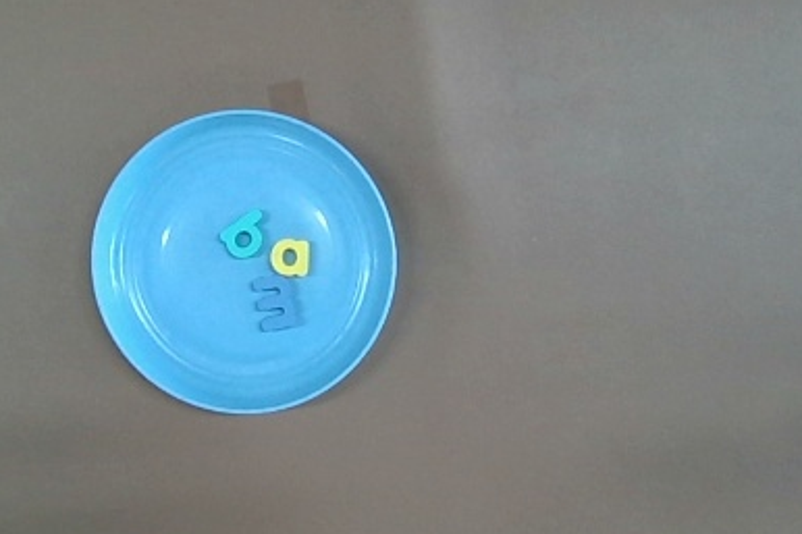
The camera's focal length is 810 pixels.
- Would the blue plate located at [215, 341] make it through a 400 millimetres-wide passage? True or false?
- True
